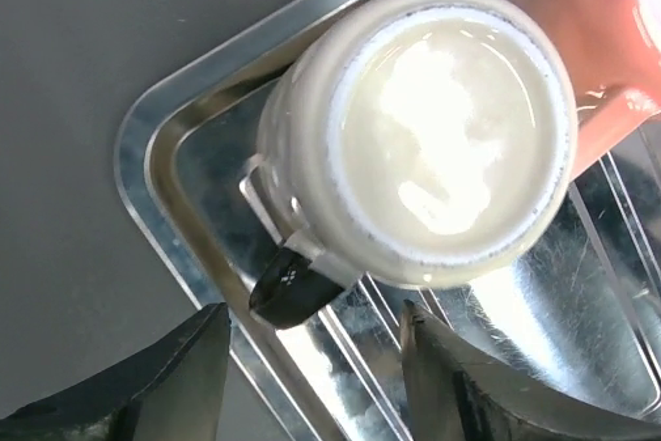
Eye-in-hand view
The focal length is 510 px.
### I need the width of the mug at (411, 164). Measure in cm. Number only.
7.6

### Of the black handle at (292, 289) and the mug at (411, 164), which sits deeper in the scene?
black handle

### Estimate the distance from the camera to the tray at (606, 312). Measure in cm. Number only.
25.5

